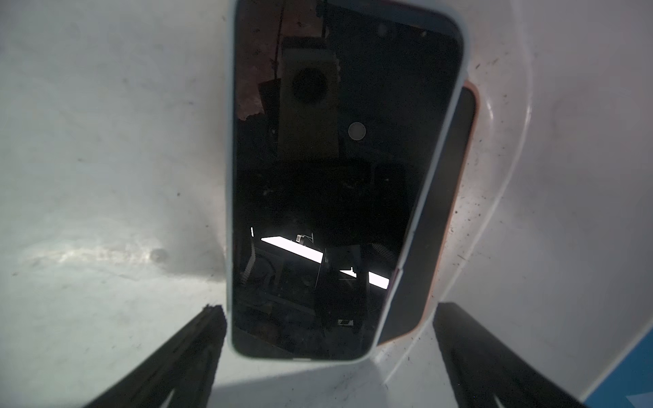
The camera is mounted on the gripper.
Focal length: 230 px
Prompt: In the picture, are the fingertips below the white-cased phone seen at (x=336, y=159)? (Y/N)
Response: Y.

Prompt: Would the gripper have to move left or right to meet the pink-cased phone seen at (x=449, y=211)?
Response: Right.

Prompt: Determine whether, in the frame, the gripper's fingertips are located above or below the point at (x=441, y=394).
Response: Above.

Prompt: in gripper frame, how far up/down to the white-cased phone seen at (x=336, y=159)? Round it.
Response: Up by 6 centimeters.

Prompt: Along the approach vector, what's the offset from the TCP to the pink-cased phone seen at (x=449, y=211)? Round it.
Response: 5 centimeters.

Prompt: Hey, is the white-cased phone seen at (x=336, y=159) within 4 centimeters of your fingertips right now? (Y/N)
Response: N.

